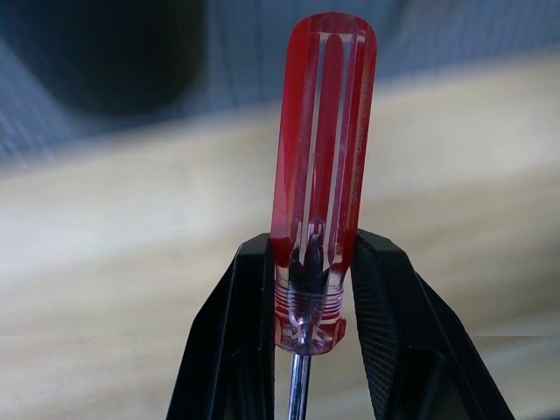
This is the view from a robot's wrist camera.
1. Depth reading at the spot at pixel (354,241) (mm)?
Approximately 92 mm
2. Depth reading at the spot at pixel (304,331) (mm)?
Approximately 96 mm
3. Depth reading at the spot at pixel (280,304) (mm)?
Approximately 95 mm
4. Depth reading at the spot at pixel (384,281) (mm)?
Approximately 70 mm
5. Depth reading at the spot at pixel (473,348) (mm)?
Approximately 61 mm
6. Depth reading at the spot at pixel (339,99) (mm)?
Approximately 83 mm
